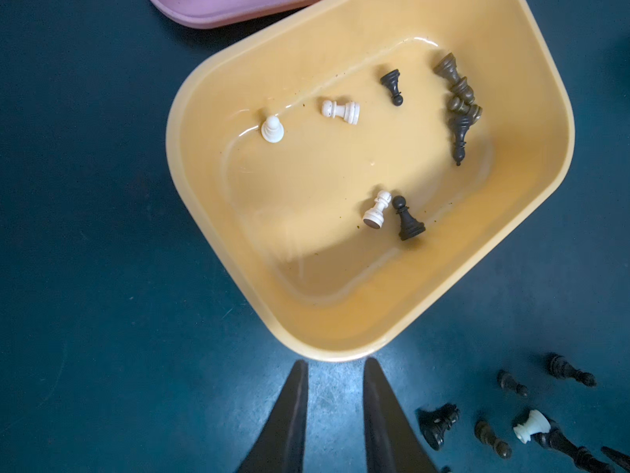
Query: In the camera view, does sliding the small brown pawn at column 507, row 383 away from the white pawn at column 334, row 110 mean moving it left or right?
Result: right
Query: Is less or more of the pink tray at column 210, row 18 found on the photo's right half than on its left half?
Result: less
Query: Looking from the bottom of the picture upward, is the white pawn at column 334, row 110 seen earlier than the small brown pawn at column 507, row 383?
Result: no
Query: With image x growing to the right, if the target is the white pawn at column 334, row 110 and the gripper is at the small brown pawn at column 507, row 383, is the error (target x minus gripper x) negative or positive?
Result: negative
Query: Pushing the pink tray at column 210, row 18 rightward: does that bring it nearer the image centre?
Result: yes
